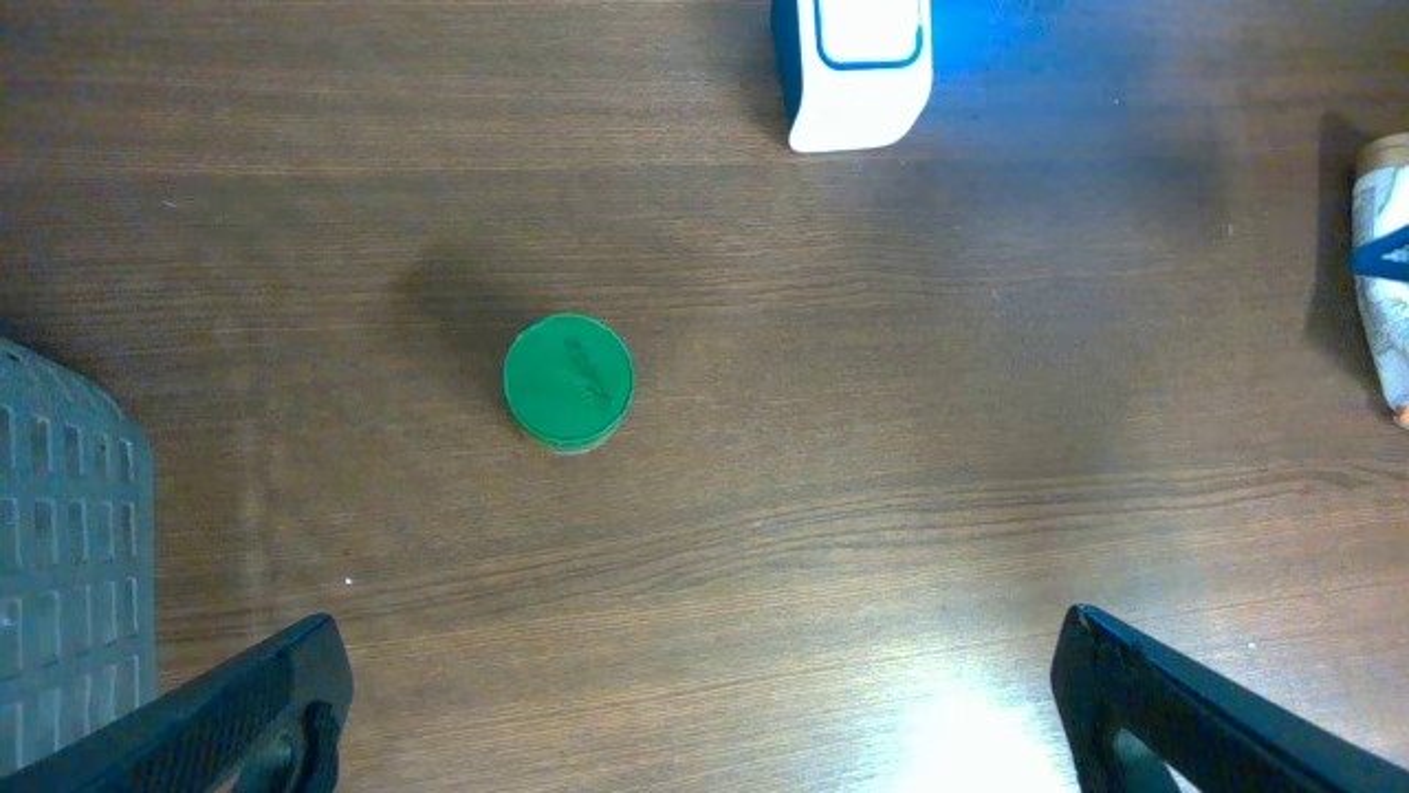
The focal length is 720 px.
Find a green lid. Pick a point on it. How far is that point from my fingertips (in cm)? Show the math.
Where the fingertips would meet: at (699, 651), depth ≈ 9.5 cm
Green lid: at (569, 373), depth ≈ 36.3 cm
Ahead = object depth - fingertip depth = 36.3 - 9.5 = 26.8 cm
Right of the fingertips ≈ -6.8 cm
Down from the fingertips ≈ -4.6 cm
Straight-line distance = √(ahead² + right² + down²) = √(26.8² + (-6.8)² + (-4.6)²) = 28.0 cm
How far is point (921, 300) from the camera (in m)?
0.50
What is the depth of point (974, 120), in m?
0.54
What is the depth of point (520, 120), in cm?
46.5
